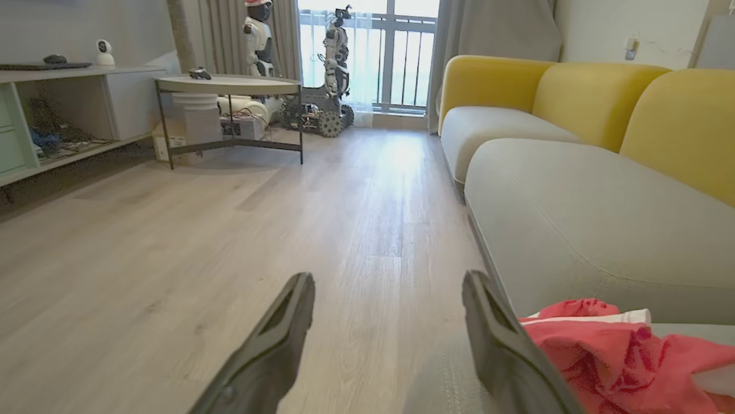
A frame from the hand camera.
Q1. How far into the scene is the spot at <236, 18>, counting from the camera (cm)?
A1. 333.8cm

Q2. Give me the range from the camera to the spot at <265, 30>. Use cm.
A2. 316.0cm

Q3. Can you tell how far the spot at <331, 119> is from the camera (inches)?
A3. 129.1in

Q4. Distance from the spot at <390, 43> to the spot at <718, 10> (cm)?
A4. 262.5cm

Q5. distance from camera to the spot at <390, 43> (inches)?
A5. 144.6in

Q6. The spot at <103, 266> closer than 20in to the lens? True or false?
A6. false

